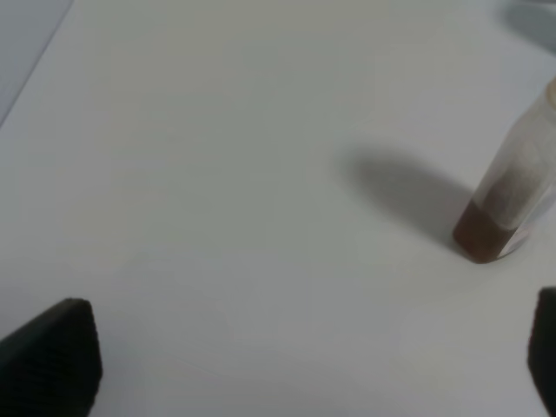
- Would you say the surface at (323, 104) or the surface at (285, 221) is farther from the camera? Reply in plain English.
- The surface at (323, 104) is the more distant one.
- Need depth of the surface at (18, 71) from the camera. Reply in plain English.
- 516 mm.
- Please report the distance between the lens and the surface at (326, 195). Reply in plain English.
- It's roughly 433 mm from the lens.
- How far back from the lens is the surface at (221, 330)? Reply in plain English.
- The camera is 350 mm from the surface at (221, 330).
- Which is nearest the camera out of the surface at (142, 177) and the surface at (334, 101)? Reply in plain English.
- The surface at (142, 177) is closest.
- How far apart are the surface at (334, 101) and the surface at (18, 71) in real space, point to point? Reply in plain English.
- About 306 mm, straight-line.
